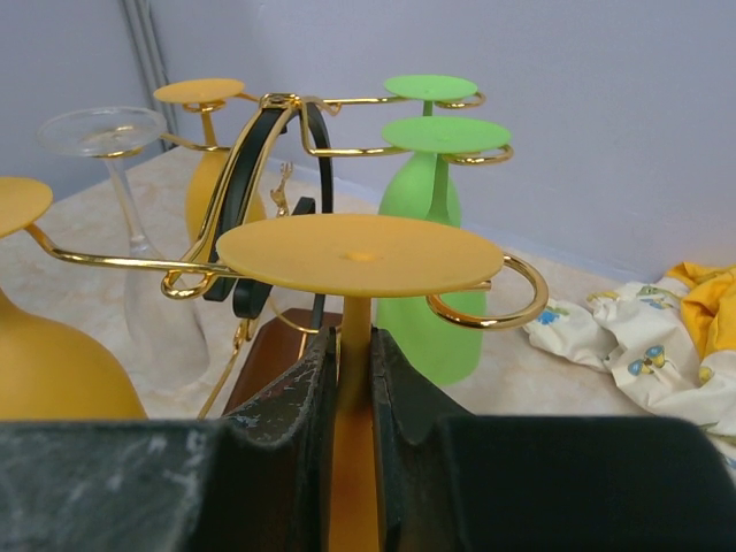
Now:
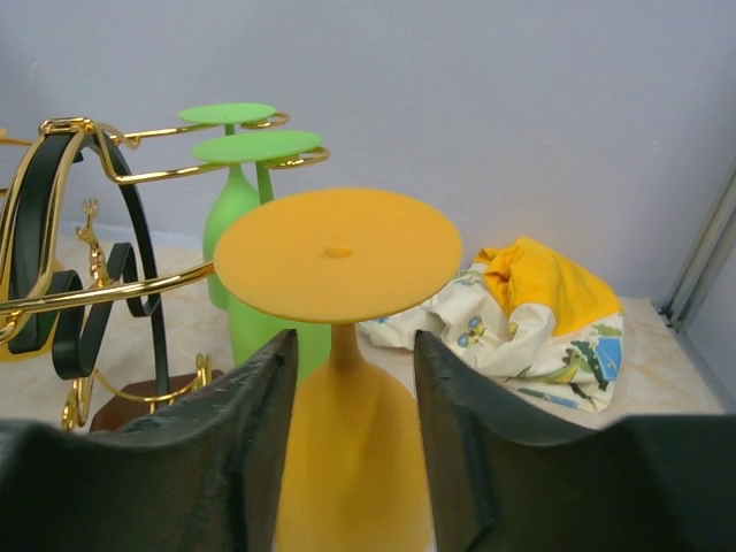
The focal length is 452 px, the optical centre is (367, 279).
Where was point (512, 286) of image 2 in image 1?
[717, 325]
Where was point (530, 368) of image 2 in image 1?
[716, 425]
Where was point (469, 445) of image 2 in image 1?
on the gripper
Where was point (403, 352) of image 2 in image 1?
[562, 361]
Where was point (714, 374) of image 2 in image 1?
out of view
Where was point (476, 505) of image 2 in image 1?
on the gripper
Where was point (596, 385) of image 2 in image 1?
out of view
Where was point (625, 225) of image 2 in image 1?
out of view
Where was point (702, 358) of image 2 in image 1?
out of view
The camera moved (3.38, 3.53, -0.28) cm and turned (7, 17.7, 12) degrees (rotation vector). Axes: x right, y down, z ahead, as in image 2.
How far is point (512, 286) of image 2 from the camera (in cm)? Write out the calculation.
Same point in image 1: (717, 325)
Lens distortion: small
With the camera's turn undone = (717, 325) rotated by (-7, -17.7, -12) degrees = (541, 320)
Parallax in y = 320 - 286 = 34 px
Pixels from centre = 320 - 279 = 41 px
Depth = (focal length * move down - pixels from centre * move ahead) / parallax = (452 * 3.53 - 41 * (-0.28)) / 34 = (1595.56 - (-11.48)) / 34 = 1607.04 / 34 = 47.3 cm
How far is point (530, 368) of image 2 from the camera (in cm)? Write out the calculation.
Same point in image 1: (716, 425)
Lens distortion: small
With the camera's turn undone = (716, 425) rotated by (-7, -17.7, -12) degrees = (563, 404)
Parallax in y = 404 - 368 = 36 px
Pixels from centre = 404 - 279 = 125 px
Depth = (focal length * move down - pixels from centre * move ahead) / parallax = (452 * 3.53 - 125 * (-0.28)) / 36 = (1595.56 - (-35)) / 36 = 1630.56 / 36 = 45.3 cm
